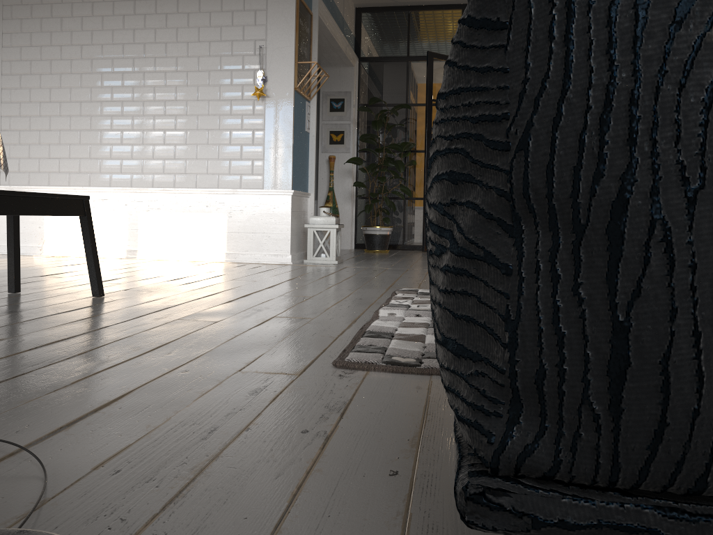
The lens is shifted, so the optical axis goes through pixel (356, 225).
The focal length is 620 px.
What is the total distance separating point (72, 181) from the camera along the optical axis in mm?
5230

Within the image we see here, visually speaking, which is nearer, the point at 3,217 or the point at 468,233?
the point at 468,233

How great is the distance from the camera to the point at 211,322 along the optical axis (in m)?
2.21

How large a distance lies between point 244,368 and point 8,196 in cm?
129

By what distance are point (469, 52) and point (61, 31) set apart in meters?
5.66

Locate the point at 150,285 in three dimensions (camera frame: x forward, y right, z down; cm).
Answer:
(329, -110, 32)

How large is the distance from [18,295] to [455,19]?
610 centimetres

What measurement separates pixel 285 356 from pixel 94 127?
13.8 ft

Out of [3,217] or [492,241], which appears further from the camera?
[3,217]

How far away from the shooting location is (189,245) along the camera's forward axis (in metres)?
5.09

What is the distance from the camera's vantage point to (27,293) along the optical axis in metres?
2.86

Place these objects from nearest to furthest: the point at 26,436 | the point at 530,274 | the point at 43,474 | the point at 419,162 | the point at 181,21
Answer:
1. the point at 530,274
2. the point at 43,474
3. the point at 26,436
4. the point at 181,21
5. the point at 419,162

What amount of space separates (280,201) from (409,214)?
2909 millimetres

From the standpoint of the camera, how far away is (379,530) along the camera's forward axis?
760 mm

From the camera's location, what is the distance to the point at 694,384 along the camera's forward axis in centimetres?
36

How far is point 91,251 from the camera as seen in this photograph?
108 inches

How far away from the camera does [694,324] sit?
362 millimetres

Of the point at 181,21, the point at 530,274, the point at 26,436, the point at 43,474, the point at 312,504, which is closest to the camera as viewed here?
the point at 530,274

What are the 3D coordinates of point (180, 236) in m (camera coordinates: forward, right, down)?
(5.10, -1.46, 0.09)

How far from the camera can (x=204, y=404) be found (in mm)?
1249

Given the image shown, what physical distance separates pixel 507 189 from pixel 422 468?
0.66 meters

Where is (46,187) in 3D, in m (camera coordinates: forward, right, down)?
(5.27, -2.65, -0.33)

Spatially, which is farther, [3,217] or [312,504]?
[3,217]
